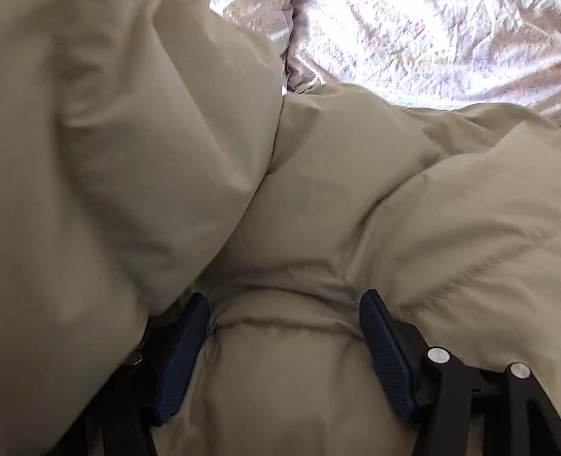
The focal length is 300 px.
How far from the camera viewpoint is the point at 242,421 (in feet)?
0.250

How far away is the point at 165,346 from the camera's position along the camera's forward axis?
0.252ft

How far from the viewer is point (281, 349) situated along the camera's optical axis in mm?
97

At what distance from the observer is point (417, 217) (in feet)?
0.358

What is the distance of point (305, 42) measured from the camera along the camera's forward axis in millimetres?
347

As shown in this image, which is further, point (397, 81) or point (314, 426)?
point (397, 81)

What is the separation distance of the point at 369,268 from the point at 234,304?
5.4 centimetres

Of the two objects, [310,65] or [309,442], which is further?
[310,65]

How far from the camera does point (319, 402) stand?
80mm

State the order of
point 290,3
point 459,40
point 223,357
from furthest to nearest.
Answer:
1. point 290,3
2. point 459,40
3. point 223,357

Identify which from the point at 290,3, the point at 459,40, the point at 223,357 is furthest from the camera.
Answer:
the point at 290,3

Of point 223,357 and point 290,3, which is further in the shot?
point 290,3

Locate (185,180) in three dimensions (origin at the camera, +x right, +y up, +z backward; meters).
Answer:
(-0.023, 0.011, -0.068)

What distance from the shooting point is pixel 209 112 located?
0.248 ft

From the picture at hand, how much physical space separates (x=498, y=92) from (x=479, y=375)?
406 mm

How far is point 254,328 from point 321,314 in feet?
0.084

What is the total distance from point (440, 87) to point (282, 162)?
0.343 meters

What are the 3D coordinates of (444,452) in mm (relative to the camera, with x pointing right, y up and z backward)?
(32, -45, -40)

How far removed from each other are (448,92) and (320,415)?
15.76 inches

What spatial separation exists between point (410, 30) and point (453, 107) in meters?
0.116

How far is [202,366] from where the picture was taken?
0.299 feet

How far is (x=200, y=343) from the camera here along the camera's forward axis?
96 millimetres

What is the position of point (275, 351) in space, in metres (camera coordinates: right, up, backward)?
(-0.002, -0.042, -0.097)
